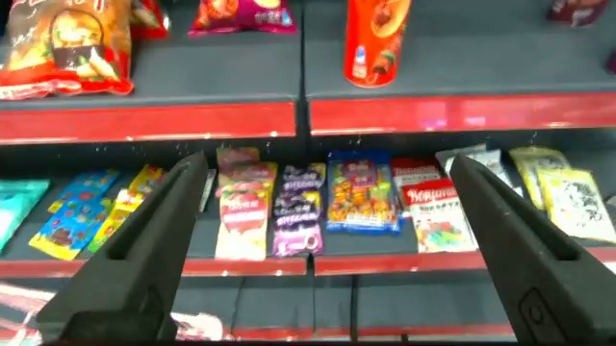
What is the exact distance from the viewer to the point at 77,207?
2.504ft

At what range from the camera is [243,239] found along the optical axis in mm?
693

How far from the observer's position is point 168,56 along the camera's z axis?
446 millimetres

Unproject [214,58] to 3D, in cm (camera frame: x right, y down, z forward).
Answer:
(-12.9, -16.9, 43.6)

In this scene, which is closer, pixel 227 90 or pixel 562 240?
pixel 562 240

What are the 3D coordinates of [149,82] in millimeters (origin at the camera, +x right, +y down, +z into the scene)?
(-201, -124, 399)

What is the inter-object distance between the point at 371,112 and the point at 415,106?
0.050 m

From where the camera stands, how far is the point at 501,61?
0.389 meters

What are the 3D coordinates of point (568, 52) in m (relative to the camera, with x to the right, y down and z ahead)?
(0.336, -0.163, 0.398)

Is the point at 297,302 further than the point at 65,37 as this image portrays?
Yes

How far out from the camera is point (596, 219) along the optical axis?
0.705 m

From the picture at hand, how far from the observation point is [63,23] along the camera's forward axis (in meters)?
0.374

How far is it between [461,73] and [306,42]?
21.7cm

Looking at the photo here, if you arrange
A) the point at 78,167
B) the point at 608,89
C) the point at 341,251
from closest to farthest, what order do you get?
the point at 608,89 → the point at 341,251 → the point at 78,167

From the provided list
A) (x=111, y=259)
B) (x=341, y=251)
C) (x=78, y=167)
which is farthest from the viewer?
(x=78, y=167)

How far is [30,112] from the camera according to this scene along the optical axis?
37.9 cm

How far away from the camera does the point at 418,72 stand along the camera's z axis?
0.383 metres

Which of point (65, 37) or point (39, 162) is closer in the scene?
point (65, 37)

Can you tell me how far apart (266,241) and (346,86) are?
0.432 m

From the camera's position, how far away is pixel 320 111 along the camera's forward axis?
0.367 meters

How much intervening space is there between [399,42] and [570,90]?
0.649ft

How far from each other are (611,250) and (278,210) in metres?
0.745

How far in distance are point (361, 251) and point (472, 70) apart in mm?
431
